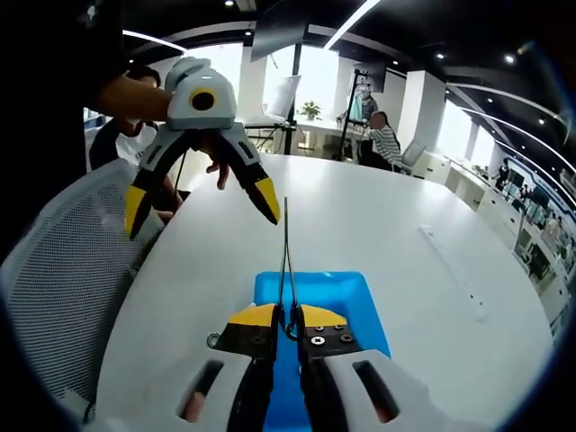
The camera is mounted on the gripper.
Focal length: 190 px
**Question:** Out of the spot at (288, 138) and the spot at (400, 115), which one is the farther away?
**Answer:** the spot at (400, 115)

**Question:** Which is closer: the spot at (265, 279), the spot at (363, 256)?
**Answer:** the spot at (265, 279)

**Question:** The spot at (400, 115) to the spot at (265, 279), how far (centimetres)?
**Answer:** 481.8 cm

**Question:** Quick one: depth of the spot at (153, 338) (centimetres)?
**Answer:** 14.2 cm

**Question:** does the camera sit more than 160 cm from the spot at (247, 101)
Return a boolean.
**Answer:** true

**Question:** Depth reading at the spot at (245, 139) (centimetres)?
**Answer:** 20.4 cm

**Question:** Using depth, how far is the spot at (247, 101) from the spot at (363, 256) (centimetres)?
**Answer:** 416.4 cm

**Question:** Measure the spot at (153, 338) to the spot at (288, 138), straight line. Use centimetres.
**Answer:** 101.5 cm

